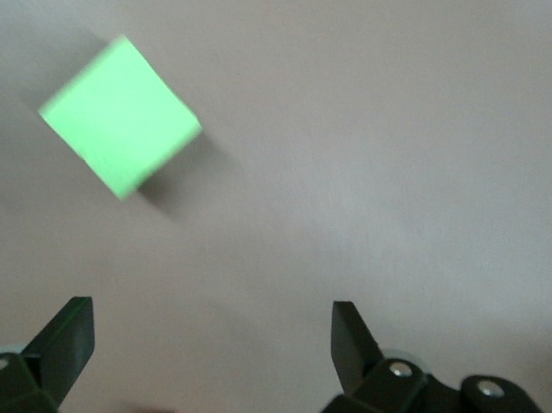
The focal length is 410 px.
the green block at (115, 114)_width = 5.8 centimeters
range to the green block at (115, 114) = 21.0 centimeters
